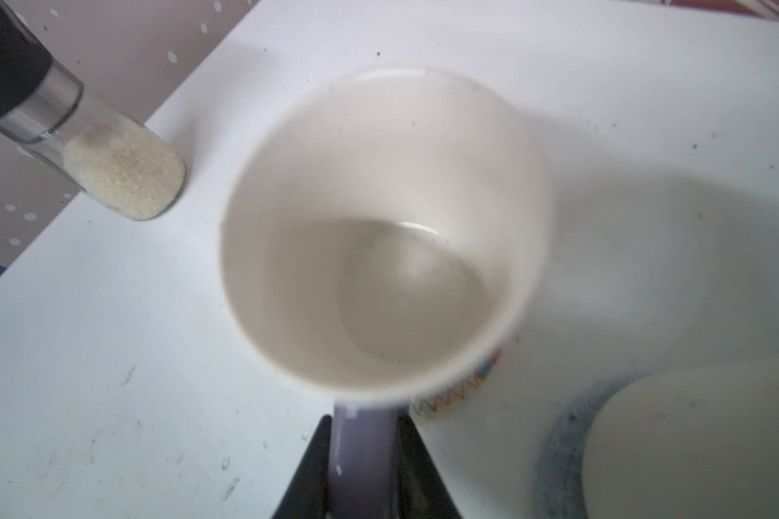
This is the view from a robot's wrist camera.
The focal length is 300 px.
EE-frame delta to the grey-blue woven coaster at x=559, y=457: Right 0.076 m, down 0.028 m and forward 0.010 m.
